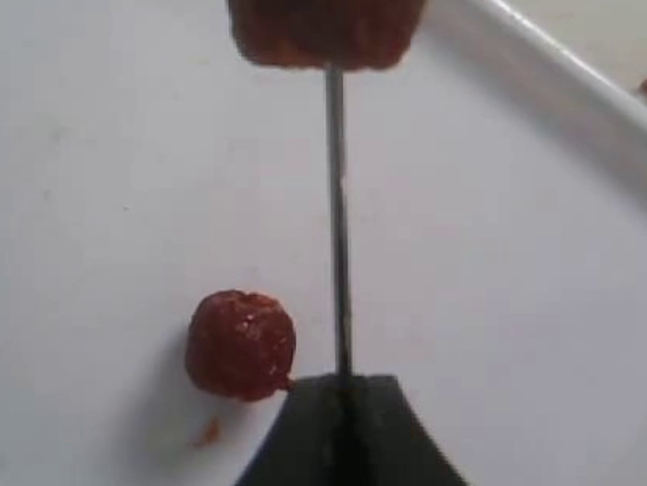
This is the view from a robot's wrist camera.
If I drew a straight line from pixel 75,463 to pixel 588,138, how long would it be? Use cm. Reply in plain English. The straight-line distance between pixel 75,463 and pixel 588,138 is 16.2 centimetres.
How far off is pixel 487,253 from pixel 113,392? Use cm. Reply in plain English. The actual distance between pixel 113,392 and pixel 487,253 is close to 10.5 centimetres.
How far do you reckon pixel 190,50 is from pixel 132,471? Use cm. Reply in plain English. The Euclidean distance from pixel 190,50 to pixel 132,471 measures 10.9 centimetres.
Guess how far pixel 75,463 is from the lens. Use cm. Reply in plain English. The estimated depth of pixel 75,463 from the camera is 19.0 centimetres.
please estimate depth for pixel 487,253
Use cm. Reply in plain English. The picture puts pixel 487,253 at a depth of 21.2 centimetres.
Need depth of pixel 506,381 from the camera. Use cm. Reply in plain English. The distance between the camera and pixel 506,381 comes out to 20.9 centimetres.
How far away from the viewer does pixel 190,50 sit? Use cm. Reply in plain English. The depth at pixel 190,50 is 20.6 centimetres.
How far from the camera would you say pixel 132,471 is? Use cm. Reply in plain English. Looking through the camera, pixel 132,471 is about 19.1 centimetres away.
